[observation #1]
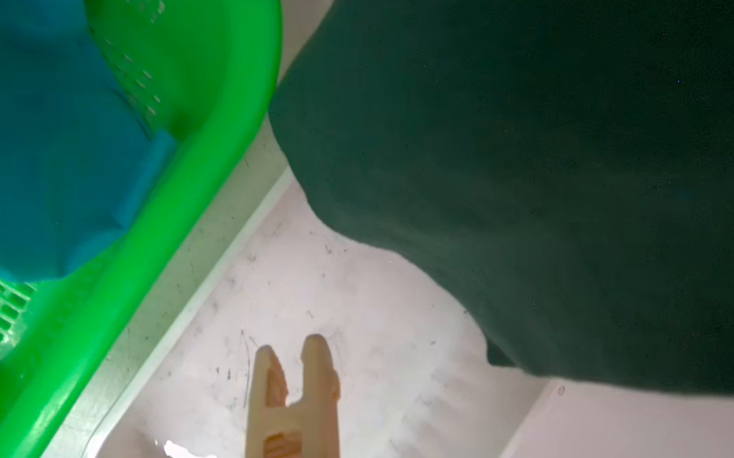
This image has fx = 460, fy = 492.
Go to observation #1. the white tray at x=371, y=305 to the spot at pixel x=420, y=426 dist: 3 inches
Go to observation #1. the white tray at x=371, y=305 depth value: 11 inches
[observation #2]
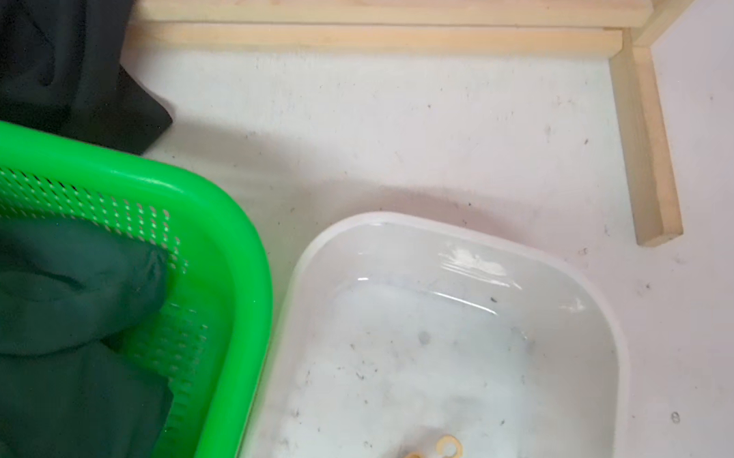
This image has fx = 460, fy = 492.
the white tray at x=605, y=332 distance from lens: 10 inches
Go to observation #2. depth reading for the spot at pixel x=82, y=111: 11 inches
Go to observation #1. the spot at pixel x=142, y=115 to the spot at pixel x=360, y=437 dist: 8 inches
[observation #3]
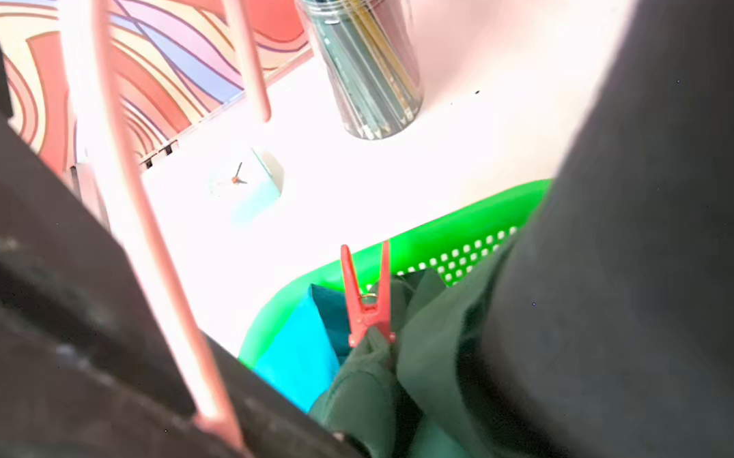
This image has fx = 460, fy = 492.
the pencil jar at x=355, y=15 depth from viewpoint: 14 inches
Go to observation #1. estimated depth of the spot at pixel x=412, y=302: 11 inches
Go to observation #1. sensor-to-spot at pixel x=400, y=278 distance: 11 inches
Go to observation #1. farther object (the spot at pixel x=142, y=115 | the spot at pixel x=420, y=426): The spot at pixel x=420, y=426
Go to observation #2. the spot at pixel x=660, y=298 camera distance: 12 inches
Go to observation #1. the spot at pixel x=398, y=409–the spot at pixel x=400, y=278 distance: 3 inches
